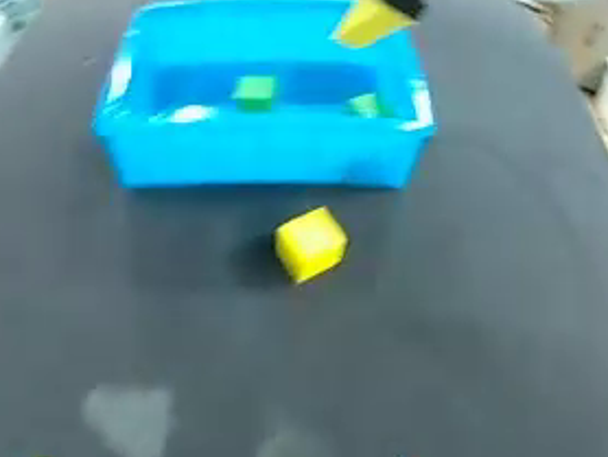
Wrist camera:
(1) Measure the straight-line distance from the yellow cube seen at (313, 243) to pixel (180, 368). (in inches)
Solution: 4.5 in.
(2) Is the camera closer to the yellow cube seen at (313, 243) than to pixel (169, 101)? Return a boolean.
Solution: True
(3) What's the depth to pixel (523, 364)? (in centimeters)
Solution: 29.0 cm.
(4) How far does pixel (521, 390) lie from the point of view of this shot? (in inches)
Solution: 11.0 in.
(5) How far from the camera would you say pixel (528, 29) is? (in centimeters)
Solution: 54.5 cm.
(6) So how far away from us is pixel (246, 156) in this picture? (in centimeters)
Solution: 32.1 cm.
